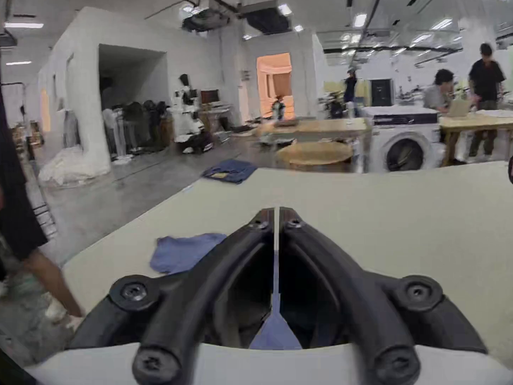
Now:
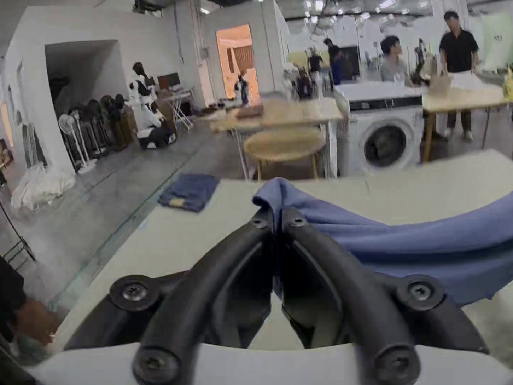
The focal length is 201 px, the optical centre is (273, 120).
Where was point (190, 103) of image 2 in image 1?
[228, 119]
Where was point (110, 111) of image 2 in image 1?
[151, 115]
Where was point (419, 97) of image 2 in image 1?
[435, 115]
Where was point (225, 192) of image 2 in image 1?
[262, 175]
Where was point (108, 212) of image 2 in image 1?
[138, 198]
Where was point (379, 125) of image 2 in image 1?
[399, 138]
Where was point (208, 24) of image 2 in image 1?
[250, 49]
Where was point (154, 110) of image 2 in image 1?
[195, 119]
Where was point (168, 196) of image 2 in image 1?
[211, 172]
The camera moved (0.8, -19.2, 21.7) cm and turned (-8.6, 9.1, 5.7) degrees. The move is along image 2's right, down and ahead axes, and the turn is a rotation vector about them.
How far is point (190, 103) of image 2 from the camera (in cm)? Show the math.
In image 1: (228, 119)
Lens distortion: small
With the camera's turn undone = (228, 119) rotated by (8.6, -9.1, -5.7) degrees = (191, 94)
Parallax in y = 94 − 103 = -9 px, too small to triangulate
Depth ≈ 547.2 cm
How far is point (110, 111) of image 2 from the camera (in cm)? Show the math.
In image 1: (151, 115)
Lens distortion: too large to triangulate
Depth ≈ 331.4 cm
